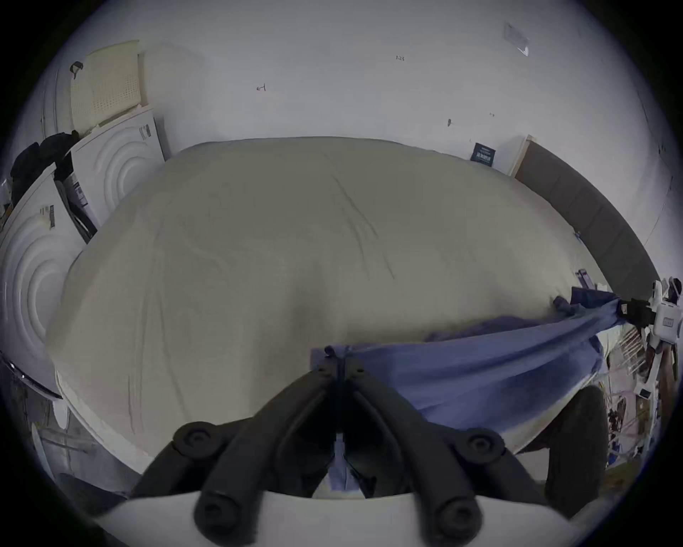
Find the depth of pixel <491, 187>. ~0.632 m
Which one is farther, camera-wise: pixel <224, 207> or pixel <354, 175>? pixel <354, 175>
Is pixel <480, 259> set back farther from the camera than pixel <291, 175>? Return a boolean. false
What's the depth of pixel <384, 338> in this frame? ~0.229 m
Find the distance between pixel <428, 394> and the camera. ~0.160 m
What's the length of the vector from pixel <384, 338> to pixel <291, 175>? ~0.446 m
